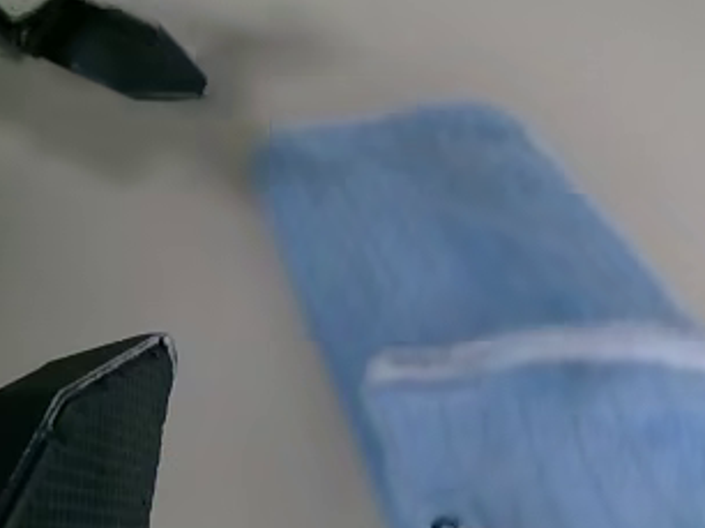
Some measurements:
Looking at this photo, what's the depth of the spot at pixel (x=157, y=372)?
0.100 metres
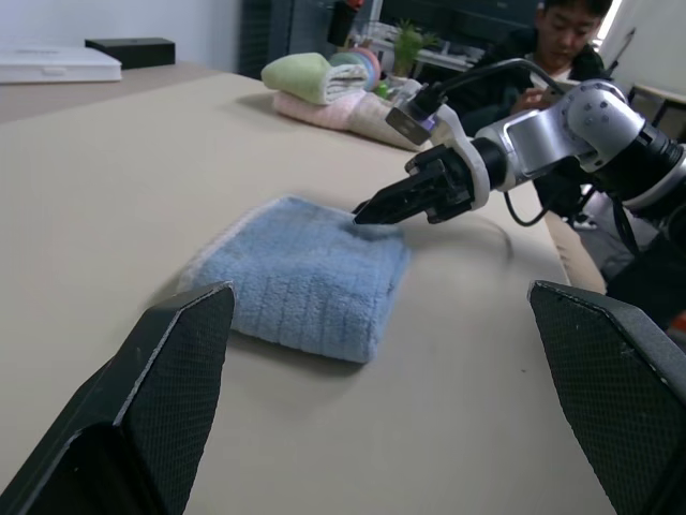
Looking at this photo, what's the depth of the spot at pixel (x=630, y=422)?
0.067 metres
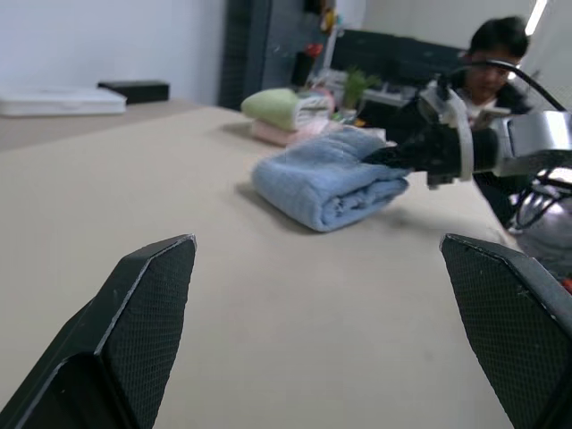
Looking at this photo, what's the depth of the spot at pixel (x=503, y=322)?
0.073 metres
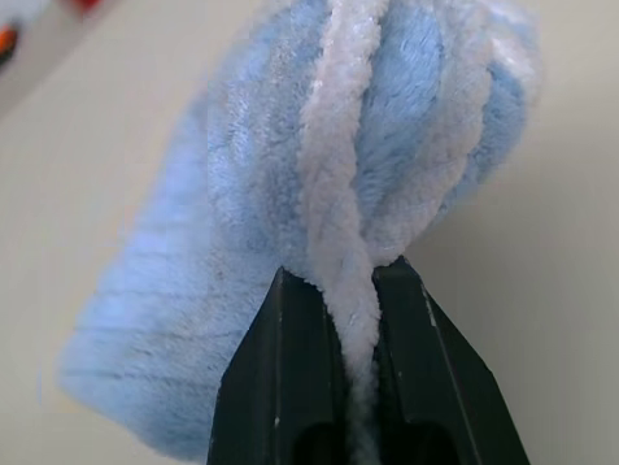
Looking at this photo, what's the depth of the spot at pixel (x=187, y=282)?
0.109 metres
